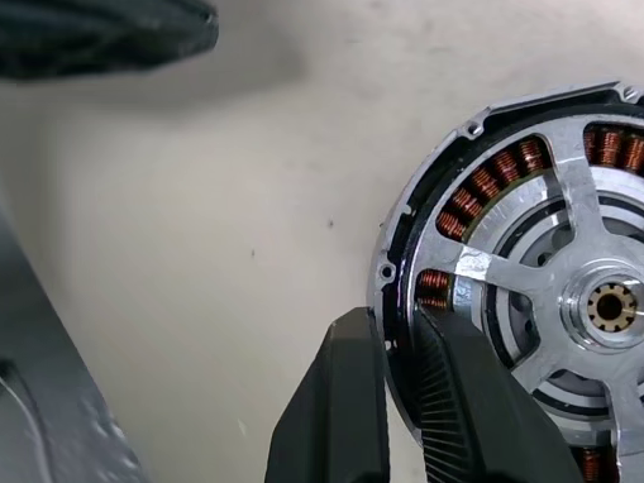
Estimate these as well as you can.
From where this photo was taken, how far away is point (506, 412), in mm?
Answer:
62 millimeters
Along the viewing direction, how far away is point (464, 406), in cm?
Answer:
6 centimeters
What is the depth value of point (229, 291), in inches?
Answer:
5 inches
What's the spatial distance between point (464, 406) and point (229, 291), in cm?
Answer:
9 centimeters
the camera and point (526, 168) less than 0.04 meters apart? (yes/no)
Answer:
no
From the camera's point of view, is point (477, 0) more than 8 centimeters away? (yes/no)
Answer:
yes
